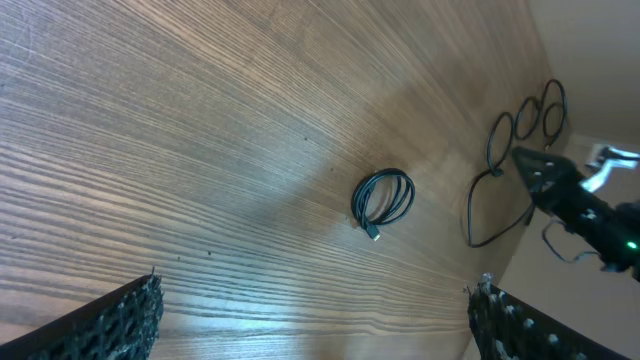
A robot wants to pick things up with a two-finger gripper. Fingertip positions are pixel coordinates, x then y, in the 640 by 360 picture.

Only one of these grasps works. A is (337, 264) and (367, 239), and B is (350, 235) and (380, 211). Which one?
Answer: B

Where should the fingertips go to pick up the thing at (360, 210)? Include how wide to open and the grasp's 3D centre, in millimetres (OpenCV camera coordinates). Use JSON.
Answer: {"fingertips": [[390, 182], [399, 161]], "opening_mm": 32, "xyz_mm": [108, -13, 471]}

